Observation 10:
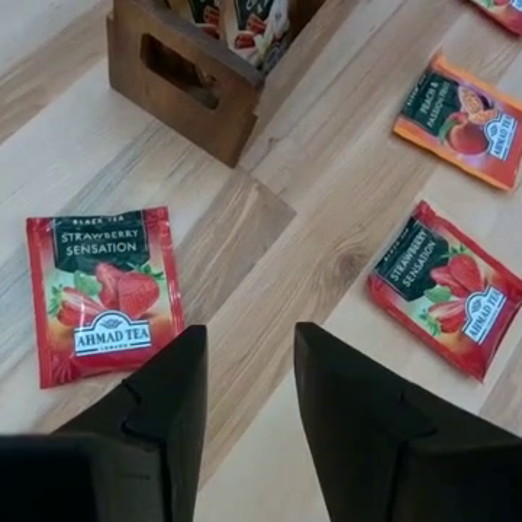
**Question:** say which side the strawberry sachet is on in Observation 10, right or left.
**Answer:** left

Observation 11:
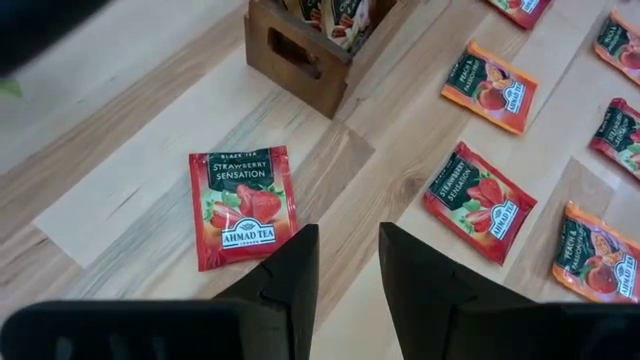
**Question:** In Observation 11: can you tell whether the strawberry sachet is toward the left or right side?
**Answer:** right

